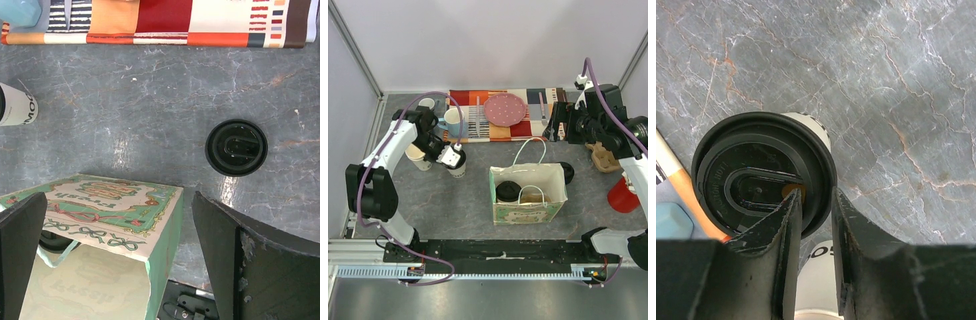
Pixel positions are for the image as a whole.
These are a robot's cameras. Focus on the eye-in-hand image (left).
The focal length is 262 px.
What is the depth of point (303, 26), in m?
0.383
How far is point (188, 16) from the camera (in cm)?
43.5
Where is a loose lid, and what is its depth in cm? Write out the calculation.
Pixel: (236, 146)
Edge pixels: (215, 169), (257, 126)
Span in the image = sqrt((257 - 215)**2 + (169 - 126)**2) = 60 px
Physical span ~ 9.0 cm
Distance from the camera = focal length * physical span / span in the image = 262 * 9.0 / 60 = 39.3 cm
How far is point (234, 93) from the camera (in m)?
0.424
